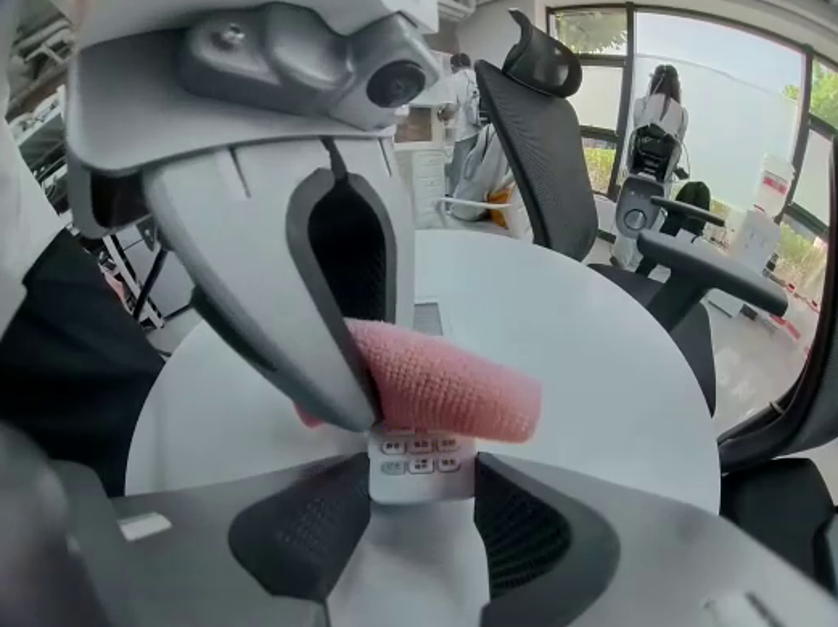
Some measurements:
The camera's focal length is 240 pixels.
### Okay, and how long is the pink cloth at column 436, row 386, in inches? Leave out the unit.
2.2

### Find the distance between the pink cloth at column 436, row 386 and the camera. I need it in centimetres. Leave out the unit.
7.4

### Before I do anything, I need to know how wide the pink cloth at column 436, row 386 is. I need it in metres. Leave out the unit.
0.030

